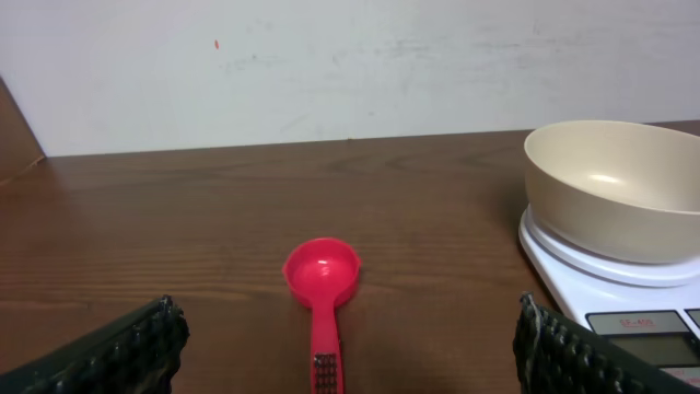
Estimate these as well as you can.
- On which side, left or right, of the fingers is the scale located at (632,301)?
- right
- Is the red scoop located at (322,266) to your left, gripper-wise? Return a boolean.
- true
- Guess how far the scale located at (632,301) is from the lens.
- 26.6 centimetres
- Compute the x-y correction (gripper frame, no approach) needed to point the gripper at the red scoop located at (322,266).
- 2.8 centimetres to the left, 13.2 centimetres down
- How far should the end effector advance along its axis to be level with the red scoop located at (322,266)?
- 20.0 centimetres
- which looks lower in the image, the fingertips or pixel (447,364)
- pixel (447,364)
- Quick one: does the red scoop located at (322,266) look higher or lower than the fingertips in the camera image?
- higher
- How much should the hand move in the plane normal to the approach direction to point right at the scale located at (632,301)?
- 21.3 centimetres to the right, 11.6 centimetres down
